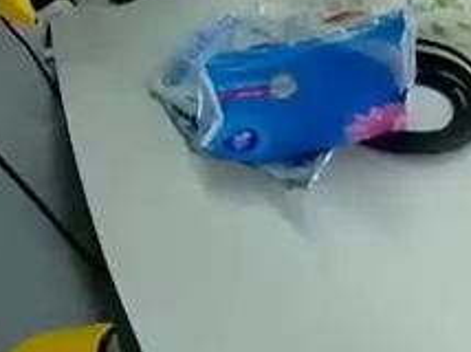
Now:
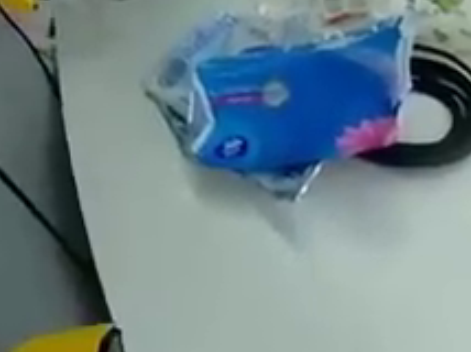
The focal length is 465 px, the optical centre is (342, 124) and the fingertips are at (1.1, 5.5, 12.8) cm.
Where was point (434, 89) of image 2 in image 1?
[436, 80]
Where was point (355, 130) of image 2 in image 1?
[365, 118]
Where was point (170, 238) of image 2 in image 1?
[181, 231]
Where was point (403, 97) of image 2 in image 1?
[409, 85]
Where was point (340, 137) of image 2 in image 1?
[349, 125]
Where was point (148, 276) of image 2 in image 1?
[160, 268]
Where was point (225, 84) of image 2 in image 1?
[234, 79]
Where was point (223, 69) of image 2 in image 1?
[232, 64]
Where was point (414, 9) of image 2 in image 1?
[413, 4]
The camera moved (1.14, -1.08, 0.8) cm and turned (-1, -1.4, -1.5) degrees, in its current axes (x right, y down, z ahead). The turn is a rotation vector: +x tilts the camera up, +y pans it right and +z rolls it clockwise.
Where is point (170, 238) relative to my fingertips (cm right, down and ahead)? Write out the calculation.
Same point in image 1: (181, 231)
Lens distortion: too large to triangulate
Estimated depth ≈ 27.3 cm
Right of the camera ≈ -10.9 cm
Down from the camera ≈ 7.2 cm
Offset = (right, down, depth) − fingertips = (-10.9, 7.2, 27.3) − (1.1, 5.5, 12.8) = (-12.0, 1.7, 14.5) cm
Between the fingers? no
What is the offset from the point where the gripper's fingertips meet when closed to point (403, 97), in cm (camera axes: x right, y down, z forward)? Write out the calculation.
Same point in image 1: (409, 85)
Lens distortion: small
Without the rotation = (409, 85) rotated by (1, 1.4, 1.5) degrees = (422, 79)
Parallax in x = 422 − 403 = 19 px
Pixels from centre = 422 − 342 = 80 px
Depth = (focal length × move right − pixels from centre × move ahead) ÷ parallax = (465 × 1.14 − 80 × 0.8) ÷ 19 = (530.1 − 64) ÷ 19 = 466.1 ÷ 19 = 24.5 cm
Right of the camera = (x − centre x) × depth ÷ focal length = (403 − 342) × 24.5 ÷ 465 = 3.2 cm
Down from the camera = (y − centre y) × depth ÷ focal length = (97 − 124) × 24.5 ÷ 465 = -1.4 cm
Offset = (right, down, depth) − fingertips = (3.2, -1.4, 24.5) − (1.1, 5.5, 12.8) = (2.1, -6.9, 11.7) cm
Between the fingers? no
